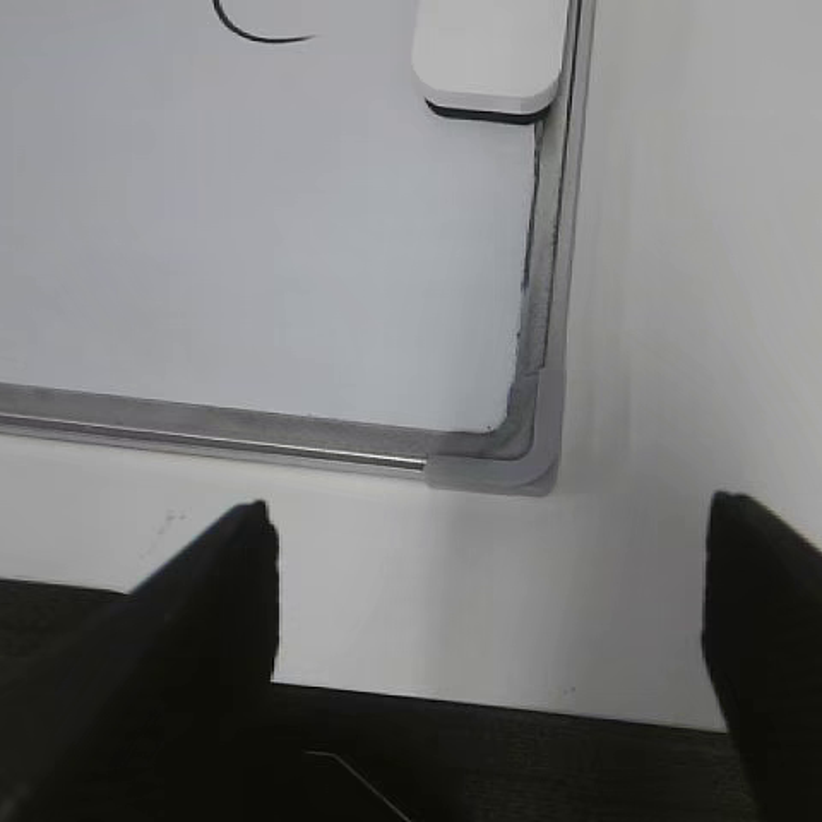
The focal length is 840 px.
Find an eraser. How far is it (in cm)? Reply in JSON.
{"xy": [488, 52], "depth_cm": 33.8}
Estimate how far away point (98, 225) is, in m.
0.34
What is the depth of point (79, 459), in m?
0.32
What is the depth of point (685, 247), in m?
0.34
